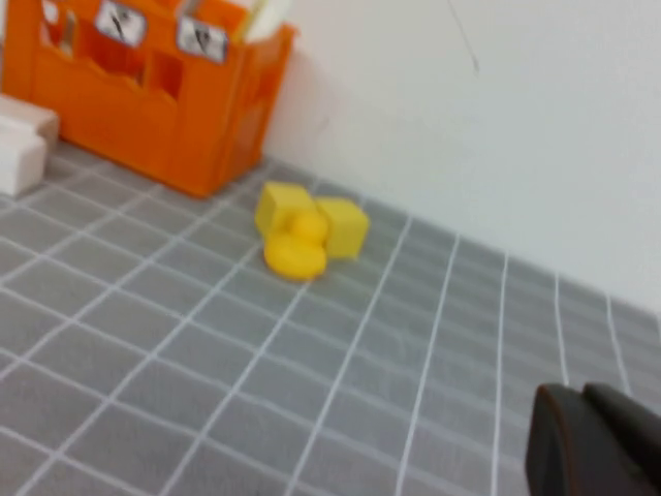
### Where along the depth axis is the point at column 59, row 382, counting from the camera, in centimetres? Round it. Digits only.
30

### How far is the point at column 415, row 83 beyond the point at column 479, row 402 as seen from the camera, in centimetres? Round it. Digits only.
17

### Seen from the camera, which is farther off, the point at column 453, row 33 or the point at column 575, row 479?
point at column 453, row 33

### the depth at the point at column 568, row 317, in centimetres? Round it. Digits only.
52

### What distance separates the point at column 502, row 241 from the camera, in centimetres? Round it. Digits only.
59

### Q: distance between the point at column 59, row 382 and the point at column 502, row 241, in centimetres? Round it. Digits only.
42

